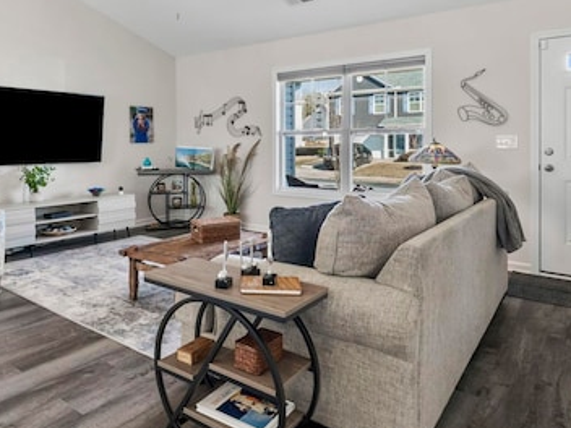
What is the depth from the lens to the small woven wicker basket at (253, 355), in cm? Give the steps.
Edge pixels: (233, 351), (284, 351)
Physical size parallel to the image plane: about 17.5 cm
Apparent size = 284 - 233 = 51 px
Focal length: about 450 px
Depth = focal length * physical size / apparent size = 450 * 17.5 / 51 = 154.4 cm
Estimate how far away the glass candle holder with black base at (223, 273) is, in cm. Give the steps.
Edge pixels: (224, 240), (224, 289)
Physical size parallel to the image plane: about 16.9 cm
Apparent size = 289 - 240 = 49 px
Depth = focal length * physical size / apparent size = 450 * 16.9 / 49 = 155.2 cm
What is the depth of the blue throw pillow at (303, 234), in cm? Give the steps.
Edge pixels: (269, 212), (330, 212)
Physical size parallel to the image plane: about 25.6 cm
Apparent size = 330 - 269 = 61 px
Depth = focal length * physical size / apparent size = 450 * 25.6 / 61 = 188.9 cm
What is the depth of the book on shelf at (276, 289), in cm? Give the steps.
Edge pixels: (239, 284), (302, 286)
Physical size parallel to the image plane: about 21.4 cm
Apparent size = sqrt((302 - 239)^2 + (286 - 284)^2) = 63 px
Depth = focal length * physical size / apparent size = 450 * 21.4 / 63 = 152.9 cm
